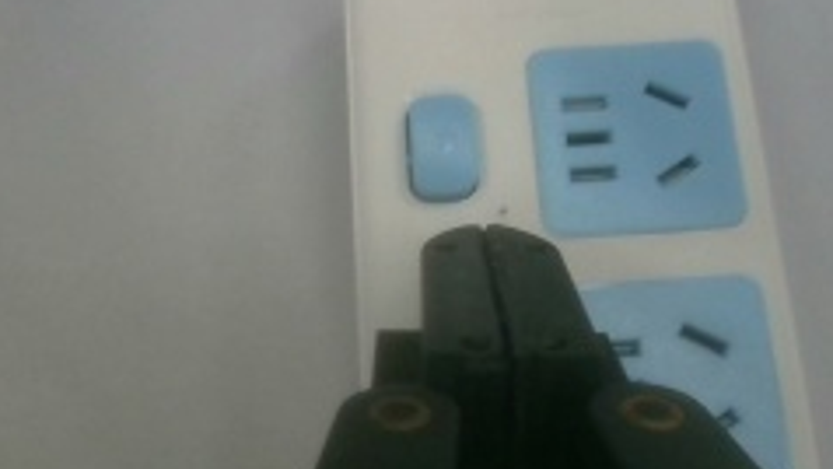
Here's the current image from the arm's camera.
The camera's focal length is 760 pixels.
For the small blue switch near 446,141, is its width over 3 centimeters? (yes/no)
No.
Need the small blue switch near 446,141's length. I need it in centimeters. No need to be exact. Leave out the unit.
2
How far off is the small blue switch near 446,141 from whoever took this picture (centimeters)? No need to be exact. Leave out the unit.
13
